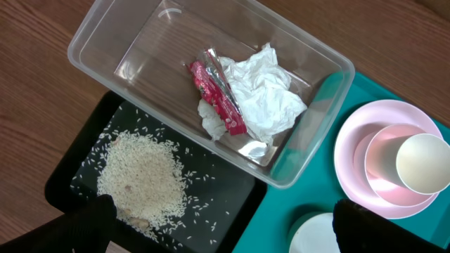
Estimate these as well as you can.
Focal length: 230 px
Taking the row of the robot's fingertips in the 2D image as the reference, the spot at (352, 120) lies above it.
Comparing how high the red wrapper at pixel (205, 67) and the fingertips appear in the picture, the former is higher.
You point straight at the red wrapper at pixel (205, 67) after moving 3cm to the left and 1cm up.
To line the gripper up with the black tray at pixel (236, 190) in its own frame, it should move 2cm to the right and 18cm down.
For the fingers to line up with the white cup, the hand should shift 23cm to the right.
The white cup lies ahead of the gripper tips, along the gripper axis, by 17cm.
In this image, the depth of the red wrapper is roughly 32cm.
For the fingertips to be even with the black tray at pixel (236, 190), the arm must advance 21cm.
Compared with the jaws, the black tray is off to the right.
